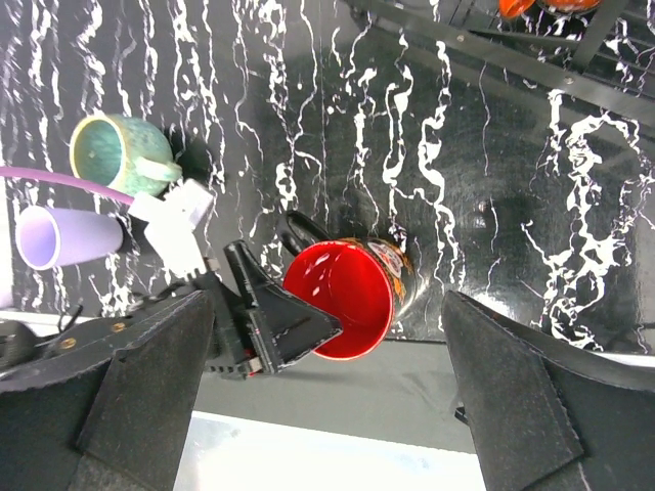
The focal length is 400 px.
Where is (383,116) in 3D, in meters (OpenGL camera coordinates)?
(0.055, 0.143, -0.428)

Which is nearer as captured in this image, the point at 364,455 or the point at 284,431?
the point at 364,455

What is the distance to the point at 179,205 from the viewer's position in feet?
0.996

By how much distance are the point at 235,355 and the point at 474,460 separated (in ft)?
0.967

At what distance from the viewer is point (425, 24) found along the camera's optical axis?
0.367 m

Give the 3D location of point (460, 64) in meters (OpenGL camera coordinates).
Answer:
(0.128, 0.184, -0.396)

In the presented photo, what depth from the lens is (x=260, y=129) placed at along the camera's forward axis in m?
0.484

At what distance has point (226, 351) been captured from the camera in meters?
0.290

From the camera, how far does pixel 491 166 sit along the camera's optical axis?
0.393m

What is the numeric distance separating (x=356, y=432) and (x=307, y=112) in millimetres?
376

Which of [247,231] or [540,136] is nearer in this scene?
[540,136]

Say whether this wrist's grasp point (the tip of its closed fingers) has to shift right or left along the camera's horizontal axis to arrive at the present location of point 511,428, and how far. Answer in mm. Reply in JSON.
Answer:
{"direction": "right", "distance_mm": 44}

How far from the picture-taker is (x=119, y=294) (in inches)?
23.34

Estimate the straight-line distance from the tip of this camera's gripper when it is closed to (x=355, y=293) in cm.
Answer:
25.3

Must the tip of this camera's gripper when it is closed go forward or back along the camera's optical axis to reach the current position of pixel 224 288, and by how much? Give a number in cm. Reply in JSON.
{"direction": "forward", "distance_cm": 14.7}

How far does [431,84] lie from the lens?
1.338 ft

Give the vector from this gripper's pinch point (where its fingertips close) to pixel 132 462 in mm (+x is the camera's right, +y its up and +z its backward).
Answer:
(-43, -29, 60)

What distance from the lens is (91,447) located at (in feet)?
0.243

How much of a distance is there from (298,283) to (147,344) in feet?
0.906

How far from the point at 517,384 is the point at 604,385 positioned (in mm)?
29

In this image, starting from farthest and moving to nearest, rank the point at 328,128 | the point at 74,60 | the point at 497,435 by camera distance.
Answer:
the point at 74,60
the point at 328,128
the point at 497,435

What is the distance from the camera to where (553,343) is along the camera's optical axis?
9.4 cm

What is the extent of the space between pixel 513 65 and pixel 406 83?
107mm

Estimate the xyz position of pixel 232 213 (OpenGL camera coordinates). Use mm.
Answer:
(-125, 46, -508)

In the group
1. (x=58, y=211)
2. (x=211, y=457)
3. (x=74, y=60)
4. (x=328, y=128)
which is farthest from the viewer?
(x=74, y=60)

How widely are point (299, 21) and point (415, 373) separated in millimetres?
416

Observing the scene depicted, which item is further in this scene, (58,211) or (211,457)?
(211,457)
